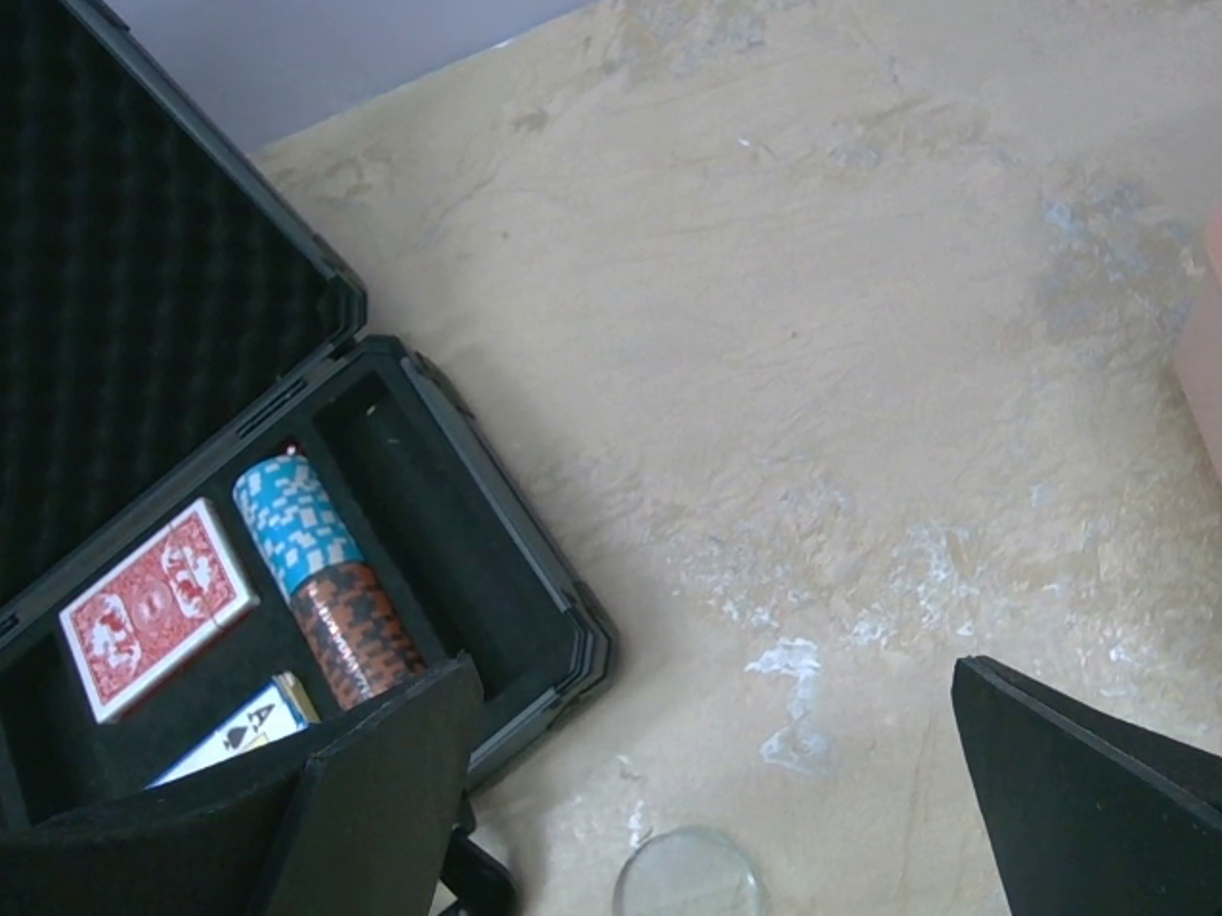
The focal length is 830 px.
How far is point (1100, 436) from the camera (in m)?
0.372
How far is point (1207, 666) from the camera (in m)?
0.337
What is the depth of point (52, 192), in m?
0.372
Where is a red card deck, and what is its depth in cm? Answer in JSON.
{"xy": [163, 601], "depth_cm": 38.8}
